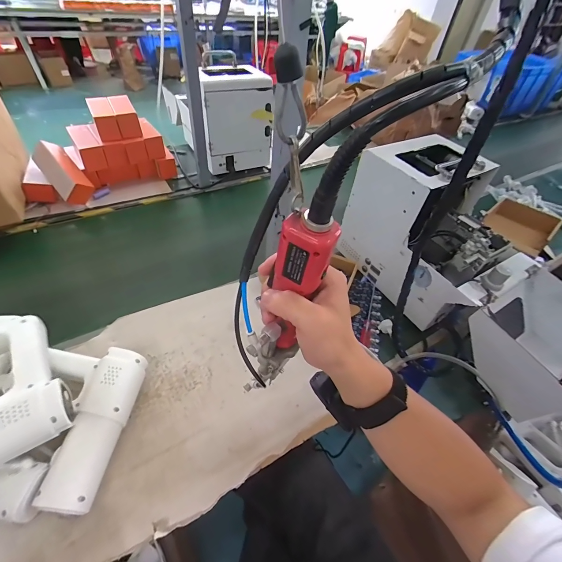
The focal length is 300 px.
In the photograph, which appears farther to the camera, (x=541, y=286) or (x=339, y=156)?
(x=541, y=286)

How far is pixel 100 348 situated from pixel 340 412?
453mm

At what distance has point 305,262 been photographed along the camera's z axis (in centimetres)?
21.9

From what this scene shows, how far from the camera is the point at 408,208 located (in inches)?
21.43

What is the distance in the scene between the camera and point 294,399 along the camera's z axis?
20.54 inches

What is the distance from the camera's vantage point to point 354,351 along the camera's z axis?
0.270m

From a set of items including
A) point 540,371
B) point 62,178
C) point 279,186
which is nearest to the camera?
point 279,186

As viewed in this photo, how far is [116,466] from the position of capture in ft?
1.380

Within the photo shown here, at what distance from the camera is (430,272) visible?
1.829ft

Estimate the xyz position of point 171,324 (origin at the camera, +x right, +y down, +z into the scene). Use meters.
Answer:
(-0.216, 0.085, 0.587)

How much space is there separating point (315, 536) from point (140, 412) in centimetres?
35.8

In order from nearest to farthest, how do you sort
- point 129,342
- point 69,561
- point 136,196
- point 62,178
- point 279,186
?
1. point 279,186
2. point 69,561
3. point 129,342
4. point 62,178
5. point 136,196

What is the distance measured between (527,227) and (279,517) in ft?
3.783

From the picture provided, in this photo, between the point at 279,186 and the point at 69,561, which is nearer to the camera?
the point at 279,186

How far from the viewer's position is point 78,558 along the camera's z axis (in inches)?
14.26

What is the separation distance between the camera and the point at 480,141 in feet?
0.909

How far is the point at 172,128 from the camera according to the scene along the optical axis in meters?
1.187

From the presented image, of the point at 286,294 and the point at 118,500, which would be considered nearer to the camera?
the point at 286,294

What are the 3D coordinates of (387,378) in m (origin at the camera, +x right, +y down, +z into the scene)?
(0.102, 0.093, 0.283)

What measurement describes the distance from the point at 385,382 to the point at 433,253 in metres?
0.410

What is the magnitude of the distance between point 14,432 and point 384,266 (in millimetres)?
656

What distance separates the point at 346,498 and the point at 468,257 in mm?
489

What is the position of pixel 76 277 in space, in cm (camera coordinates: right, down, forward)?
(-51.4, -0.9, 74.5)
